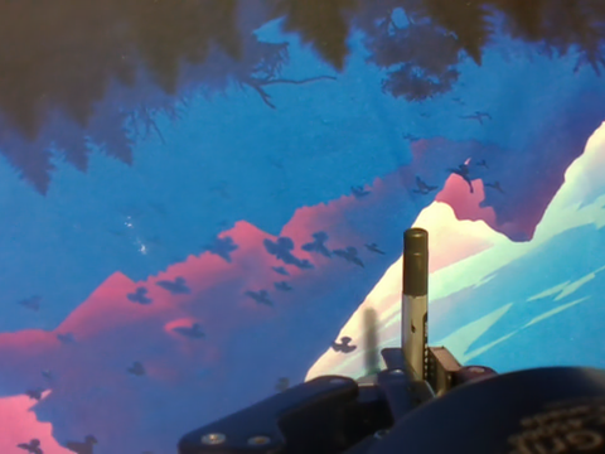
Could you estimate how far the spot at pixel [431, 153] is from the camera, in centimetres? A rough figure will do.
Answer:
Around 37 centimetres.
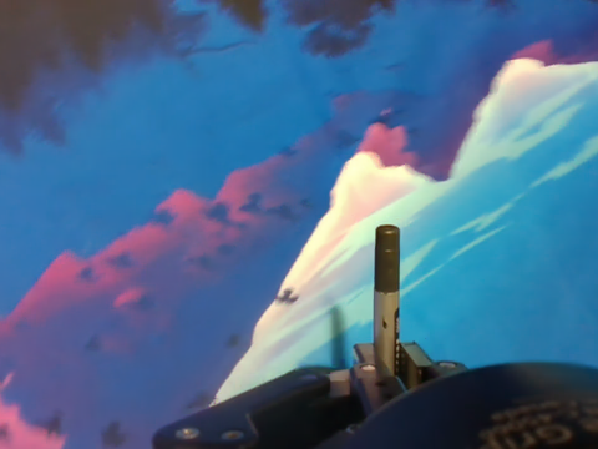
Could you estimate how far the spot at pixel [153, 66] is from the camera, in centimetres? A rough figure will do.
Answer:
Around 36 centimetres.
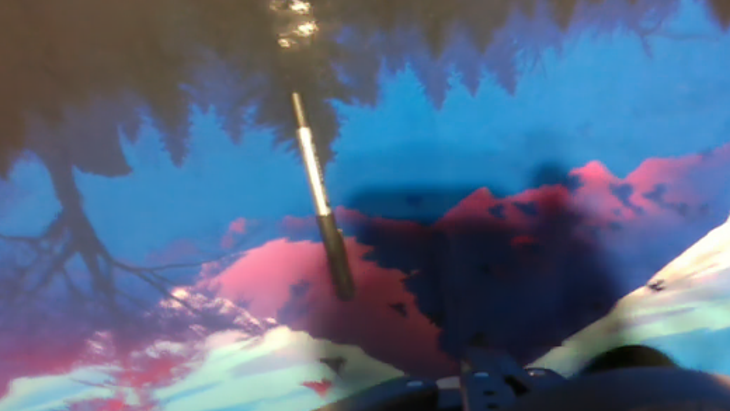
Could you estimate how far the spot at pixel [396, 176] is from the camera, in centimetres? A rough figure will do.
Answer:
Around 42 centimetres.
